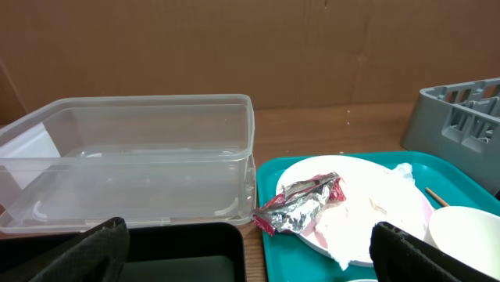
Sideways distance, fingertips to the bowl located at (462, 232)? 16.8 cm to the right
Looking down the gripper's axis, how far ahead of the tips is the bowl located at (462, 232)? Around 7.7 cm
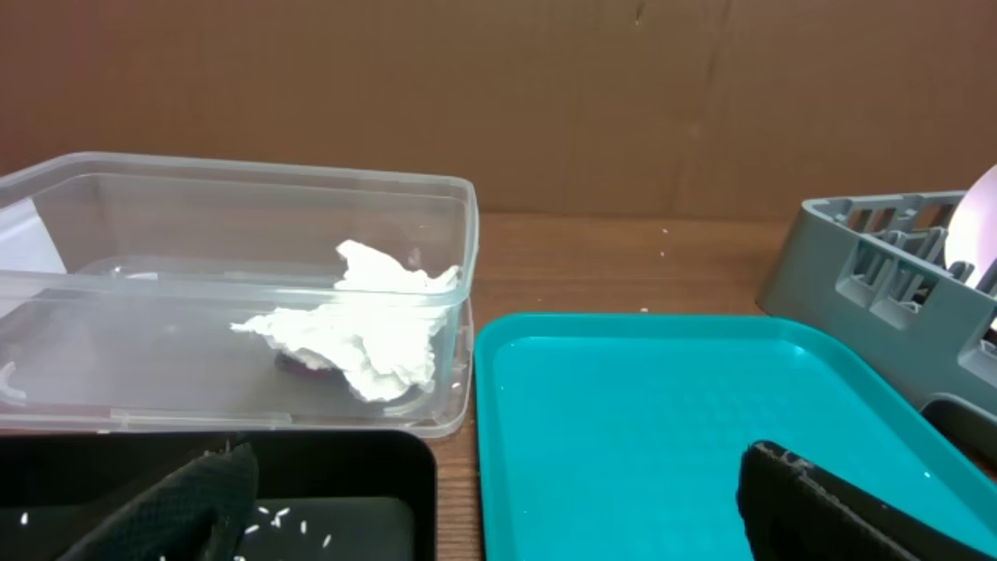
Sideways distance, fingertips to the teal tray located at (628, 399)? 8.9 cm to the right
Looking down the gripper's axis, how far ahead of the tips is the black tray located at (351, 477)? Around 12.0 cm
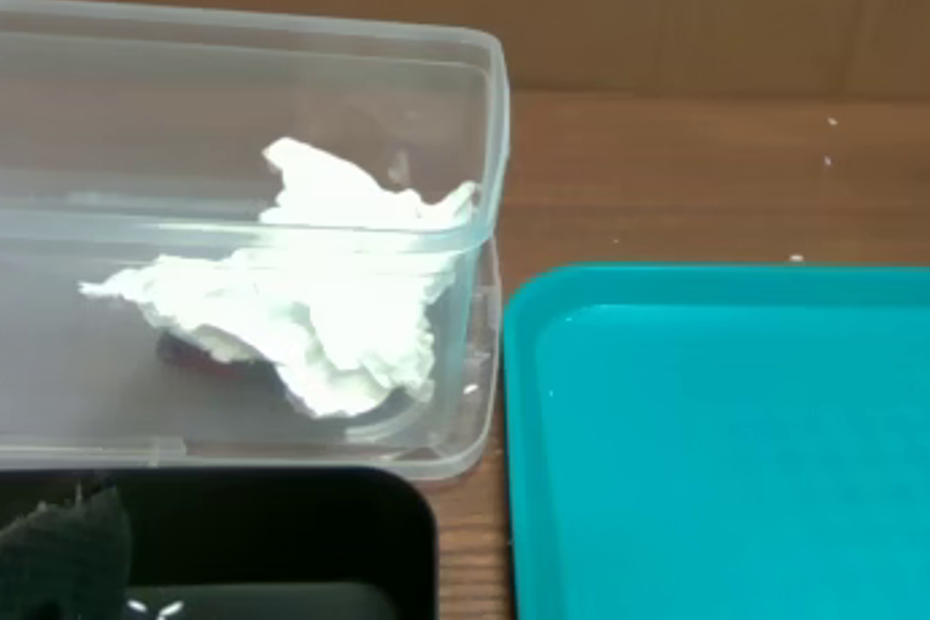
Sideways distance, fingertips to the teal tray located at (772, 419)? 8.9 cm to the right
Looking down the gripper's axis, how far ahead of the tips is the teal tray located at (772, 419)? Around 20.6 cm
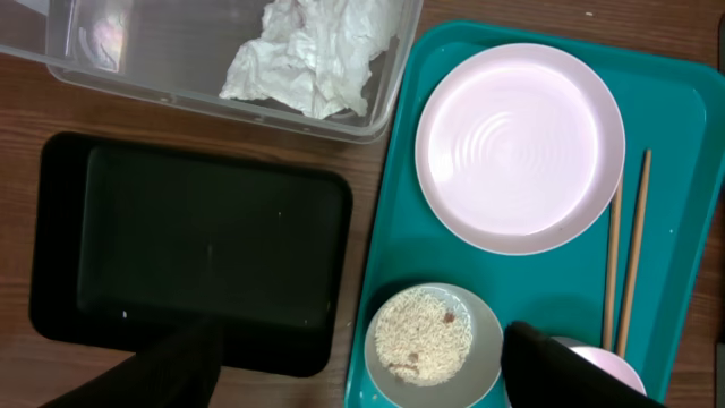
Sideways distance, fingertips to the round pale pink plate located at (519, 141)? 14.4 cm to the right
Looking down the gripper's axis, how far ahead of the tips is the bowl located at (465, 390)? Around 15.3 cm
